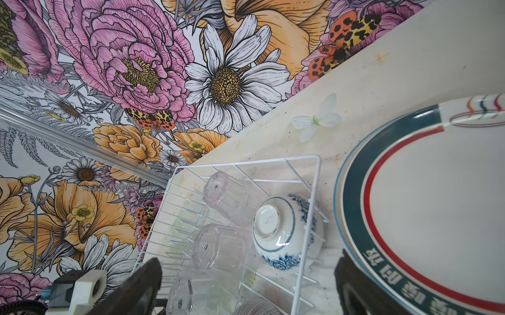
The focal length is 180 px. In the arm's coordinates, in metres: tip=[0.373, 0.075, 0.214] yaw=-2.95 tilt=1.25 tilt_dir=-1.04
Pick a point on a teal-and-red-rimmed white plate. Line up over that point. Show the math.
Teal-and-red-rimmed white plate: pixel (419, 198)
Spot straight below the gripper: (363, 289)
Gap right in the image ≈ 0.090 m
Gap up in the image ≈ 0.071 m
Image right, in the arm's axes = (cos(yaw), sin(yaw)) = (cos(-2.95), sin(-2.95)) = (-0.982, -0.190)
Image up, in the arm's axes = (-sin(yaw), cos(yaw)) = (0.190, -0.982)
Move = gap right × image right + gap up × image up = 0.090 × (-0.982, -0.190) + 0.071 × (0.190, -0.982) = (-0.075, -0.087) m
Goal = tip + move = (0.373, 0.075) + (-0.075, -0.087) = (0.298, -0.012) m
Distance to move = √((-0.075)² + (-0.087)²) = 0.115 m
Lined up to begin with (within 0.02 m)? 0.115 ≥ 0.02, so no
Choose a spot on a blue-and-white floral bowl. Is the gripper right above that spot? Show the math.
Blue-and-white floral bowl: pixel (279, 221)
Spot straight below the gripper: (363, 289)
Gap right in the image ≈ -0.055 m
Gap up in the image ≈ 0.071 m
Image right, in the arm's axes = (cos(yaw), sin(yaw)) = (cos(-2.95), sin(-2.95)) = (-0.982, -0.190)
Image up, in the arm's axes = (-sin(yaw), cos(yaw)) = (0.190, -0.982)
Move = gap right × image right + gap up × image up = -0.055 × (-0.982, -0.190) + 0.071 × (0.190, -0.982) = (0.068, -0.059) m
Goal = tip + move = (0.373, 0.075) + (0.068, -0.059) = (0.441, 0.016) m
Distance to move = √(0.068² + (-0.059)²) = 0.090 m
Lined up (within 0.02 m)? 0.090 ≥ 0.02, so no
